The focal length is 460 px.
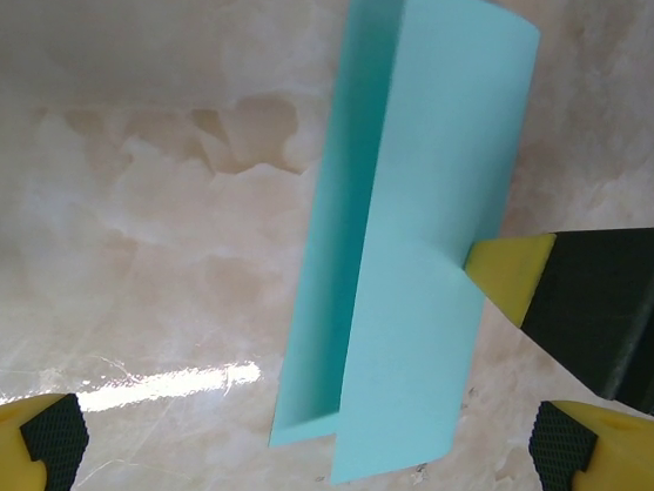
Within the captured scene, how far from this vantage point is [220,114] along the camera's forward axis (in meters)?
0.149

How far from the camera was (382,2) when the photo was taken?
180 millimetres

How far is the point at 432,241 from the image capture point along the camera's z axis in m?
0.190

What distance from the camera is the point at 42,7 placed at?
0.114m

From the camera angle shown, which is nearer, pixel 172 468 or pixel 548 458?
pixel 548 458

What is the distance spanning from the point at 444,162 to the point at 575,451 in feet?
0.405

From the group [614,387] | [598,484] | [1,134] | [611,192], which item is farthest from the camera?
[611,192]

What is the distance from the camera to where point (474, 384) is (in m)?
0.281

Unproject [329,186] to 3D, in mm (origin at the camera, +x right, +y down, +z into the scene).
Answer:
(1, -23, 182)

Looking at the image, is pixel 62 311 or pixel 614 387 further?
pixel 614 387

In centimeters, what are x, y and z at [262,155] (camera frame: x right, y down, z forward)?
(-2.3, -3.1, 16.2)

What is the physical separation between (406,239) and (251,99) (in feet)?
0.255

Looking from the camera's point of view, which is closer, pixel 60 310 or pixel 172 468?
pixel 60 310

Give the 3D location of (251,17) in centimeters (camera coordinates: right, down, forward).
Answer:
(-2.4, -7.4, 14.9)

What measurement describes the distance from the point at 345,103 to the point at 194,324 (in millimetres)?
100

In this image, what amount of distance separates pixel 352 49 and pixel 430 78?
3.1 centimetres

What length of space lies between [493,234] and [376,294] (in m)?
0.070

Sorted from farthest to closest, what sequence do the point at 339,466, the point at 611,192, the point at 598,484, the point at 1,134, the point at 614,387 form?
the point at 611,192
the point at 339,466
the point at 614,387
the point at 1,134
the point at 598,484

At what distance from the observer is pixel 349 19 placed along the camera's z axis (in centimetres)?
17.3

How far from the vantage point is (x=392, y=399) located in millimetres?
202

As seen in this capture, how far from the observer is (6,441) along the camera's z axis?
0.069 m

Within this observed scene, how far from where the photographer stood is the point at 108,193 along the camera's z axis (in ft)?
0.436

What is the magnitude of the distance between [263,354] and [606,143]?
0.280m
